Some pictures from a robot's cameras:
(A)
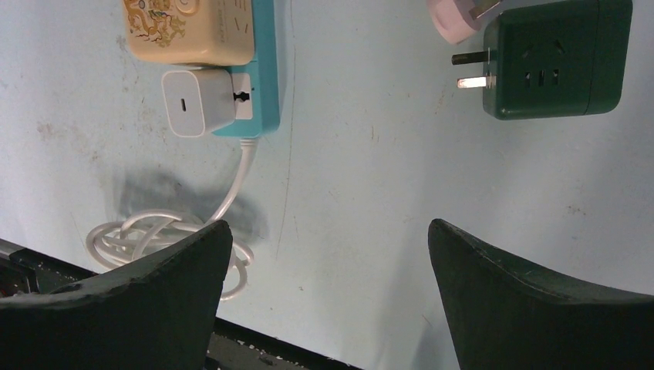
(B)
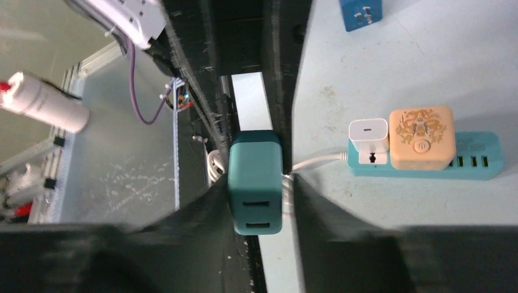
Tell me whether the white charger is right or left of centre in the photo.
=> Right
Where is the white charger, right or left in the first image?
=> Left
